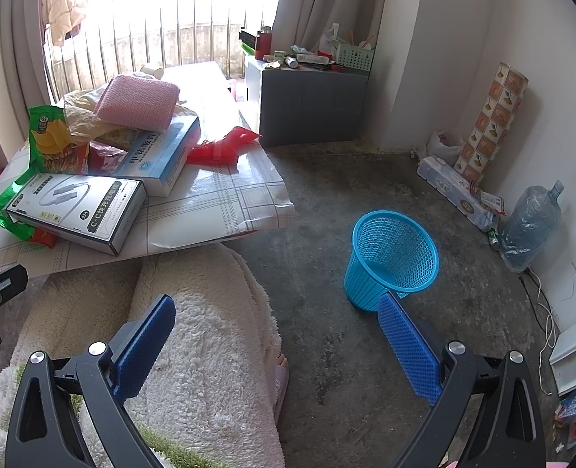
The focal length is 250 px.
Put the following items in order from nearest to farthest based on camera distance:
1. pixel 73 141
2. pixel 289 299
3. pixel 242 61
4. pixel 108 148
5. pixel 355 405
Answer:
pixel 73 141 → pixel 108 148 → pixel 355 405 → pixel 289 299 → pixel 242 61

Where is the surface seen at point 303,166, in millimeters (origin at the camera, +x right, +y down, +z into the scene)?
(75, -317, 1154)

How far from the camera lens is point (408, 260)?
0.715 metres

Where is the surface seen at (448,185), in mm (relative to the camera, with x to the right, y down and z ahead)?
(850, -250, 1114)

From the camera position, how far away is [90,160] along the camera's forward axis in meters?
0.252

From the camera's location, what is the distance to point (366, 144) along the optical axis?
138.0 centimetres

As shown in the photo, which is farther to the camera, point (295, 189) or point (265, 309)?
point (295, 189)

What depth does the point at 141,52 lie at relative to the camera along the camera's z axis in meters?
1.535

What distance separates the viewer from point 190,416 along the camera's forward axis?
0.151 metres

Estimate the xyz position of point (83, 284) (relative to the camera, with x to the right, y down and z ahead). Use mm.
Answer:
(-239, 62, 218)

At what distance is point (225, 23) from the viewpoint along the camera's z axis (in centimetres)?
158.6

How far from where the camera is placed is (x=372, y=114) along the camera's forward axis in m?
1.284

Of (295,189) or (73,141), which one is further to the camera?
(295,189)

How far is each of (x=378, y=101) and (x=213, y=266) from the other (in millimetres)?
1357

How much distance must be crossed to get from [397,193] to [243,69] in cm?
191.9

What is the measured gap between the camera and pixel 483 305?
0.755 m

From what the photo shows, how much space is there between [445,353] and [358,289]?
2.023ft

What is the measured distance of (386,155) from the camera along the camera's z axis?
1337 mm

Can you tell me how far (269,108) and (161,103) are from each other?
892 millimetres

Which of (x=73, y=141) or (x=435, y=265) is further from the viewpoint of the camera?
(x=435, y=265)

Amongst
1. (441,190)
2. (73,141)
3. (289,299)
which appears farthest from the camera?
(441,190)

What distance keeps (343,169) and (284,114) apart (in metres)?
0.395

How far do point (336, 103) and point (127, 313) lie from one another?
1259mm
